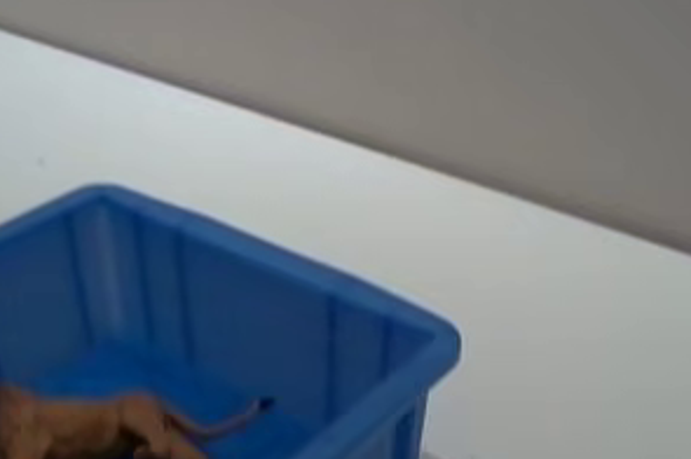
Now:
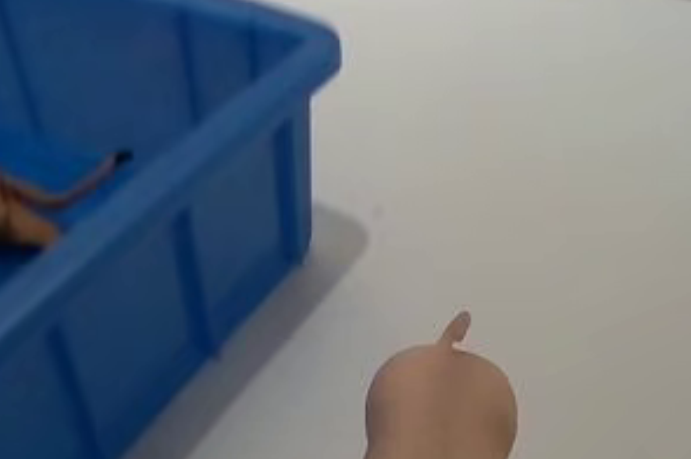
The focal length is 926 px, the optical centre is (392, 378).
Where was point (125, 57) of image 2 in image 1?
[278, 321]
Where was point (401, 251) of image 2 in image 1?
out of view
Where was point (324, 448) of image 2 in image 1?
out of view
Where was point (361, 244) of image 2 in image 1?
out of view
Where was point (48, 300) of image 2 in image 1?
out of view
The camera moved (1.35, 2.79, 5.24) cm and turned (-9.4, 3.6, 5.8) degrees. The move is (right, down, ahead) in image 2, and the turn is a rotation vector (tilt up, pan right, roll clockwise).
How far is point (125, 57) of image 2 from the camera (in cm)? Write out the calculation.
Match in image 1: (278, 321)
Lens distortion: small
Corrected for the turn = (278, 321) rotated by (9.4, -3.6, -5.8) degrees = (202, 180)
Shift in y = 180 - 57 = 123 px
Pixels from centre = 180 - 378 = -198 px
Depth = (focal length * move down - pixels from centre * move ahead) / shift = (926 * 2.79 - (-198) * 5.24) / 123 = (2583.54 - (-1037.52)) / 123 = 3621.06 / 123 = 29.4 cm
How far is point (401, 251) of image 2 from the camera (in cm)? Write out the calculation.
Match in image 1: out of view, so can't triangulate
Depth: about 30.2 cm
